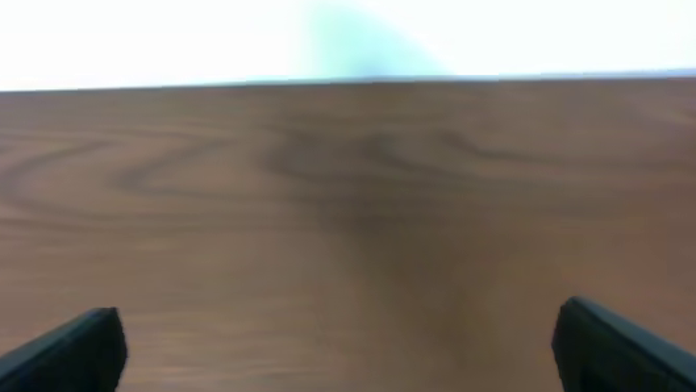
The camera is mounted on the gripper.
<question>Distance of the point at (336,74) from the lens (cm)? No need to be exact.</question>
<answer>Roughly 43 centimeters.</answer>
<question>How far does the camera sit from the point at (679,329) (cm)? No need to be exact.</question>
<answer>Roughly 36 centimeters.</answer>
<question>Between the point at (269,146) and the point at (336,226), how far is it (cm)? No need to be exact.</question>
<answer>Roughly 10 centimeters.</answer>
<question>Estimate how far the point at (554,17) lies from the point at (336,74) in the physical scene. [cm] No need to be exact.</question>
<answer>Roughly 21 centimeters.</answer>
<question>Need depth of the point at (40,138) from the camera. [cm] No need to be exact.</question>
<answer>Roughly 38 centimeters.</answer>
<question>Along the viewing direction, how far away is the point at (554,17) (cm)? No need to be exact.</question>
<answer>Roughly 40 centimeters.</answer>
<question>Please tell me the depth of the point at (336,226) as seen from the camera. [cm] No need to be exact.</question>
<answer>Roughly 37 centimeters.</answer>
